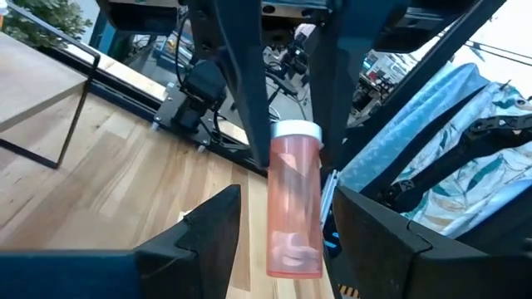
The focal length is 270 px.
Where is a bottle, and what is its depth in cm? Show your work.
Location: (294, 250)
Opposite edges: (295, 120), (295, 278)
Span in pixels = 278 − 120 = 158 px
True span ≈ 6.7 cm
Depth = focal length × true span ÷ span in pixels = 270 × 6.7 ÷ 158 = 11.4 cm
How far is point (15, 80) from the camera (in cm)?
24.4
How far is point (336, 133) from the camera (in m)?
0.138
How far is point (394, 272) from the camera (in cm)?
6.7
